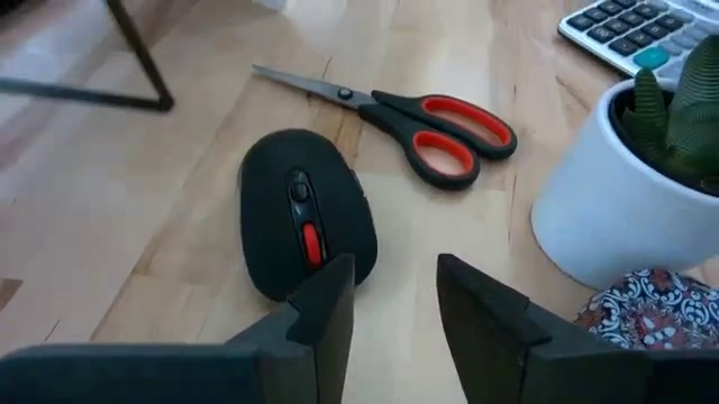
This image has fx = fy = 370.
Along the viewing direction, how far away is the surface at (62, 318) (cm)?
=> 16.3 centimetres.
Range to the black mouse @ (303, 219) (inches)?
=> 6.3 inches.
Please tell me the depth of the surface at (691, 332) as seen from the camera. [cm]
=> 12.8 centimetres.
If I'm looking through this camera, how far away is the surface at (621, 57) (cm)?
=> 28.5 centimetres.
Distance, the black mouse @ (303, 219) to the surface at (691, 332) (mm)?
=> 152 millimetres.
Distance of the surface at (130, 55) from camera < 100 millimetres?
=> No.
